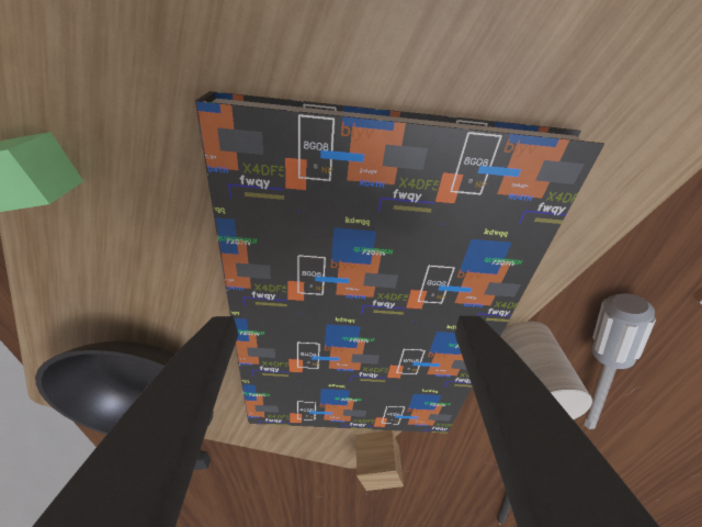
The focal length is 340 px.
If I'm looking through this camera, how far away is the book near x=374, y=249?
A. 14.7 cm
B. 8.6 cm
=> A
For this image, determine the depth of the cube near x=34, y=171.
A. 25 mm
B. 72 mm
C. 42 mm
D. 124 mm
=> D
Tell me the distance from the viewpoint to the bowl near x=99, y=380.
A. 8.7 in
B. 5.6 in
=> A
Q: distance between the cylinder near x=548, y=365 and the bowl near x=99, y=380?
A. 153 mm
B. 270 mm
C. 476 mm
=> B
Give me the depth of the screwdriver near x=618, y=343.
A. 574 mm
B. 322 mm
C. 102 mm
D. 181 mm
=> D
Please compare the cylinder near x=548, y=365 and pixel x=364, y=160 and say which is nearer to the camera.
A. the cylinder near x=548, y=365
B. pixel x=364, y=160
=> B
